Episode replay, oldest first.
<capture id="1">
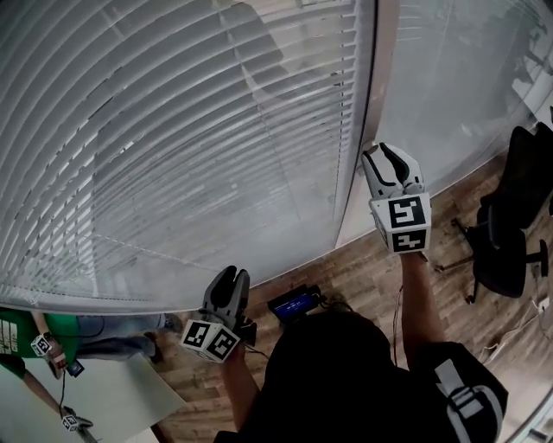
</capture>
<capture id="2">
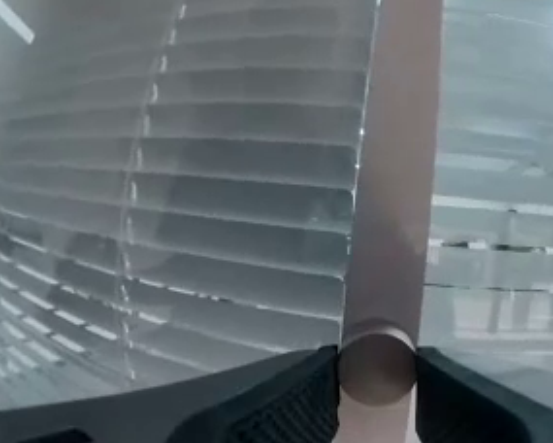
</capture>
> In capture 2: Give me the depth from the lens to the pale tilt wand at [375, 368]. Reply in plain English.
Estimated at 9.6 cm.
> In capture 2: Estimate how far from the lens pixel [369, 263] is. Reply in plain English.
It's roughly 10.2 cm from the lens.
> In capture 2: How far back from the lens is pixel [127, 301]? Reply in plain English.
It's 19.2 cm away.
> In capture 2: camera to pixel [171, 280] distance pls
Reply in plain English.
I'd estimate 17.8 cm.
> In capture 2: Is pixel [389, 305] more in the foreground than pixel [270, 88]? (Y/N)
Y
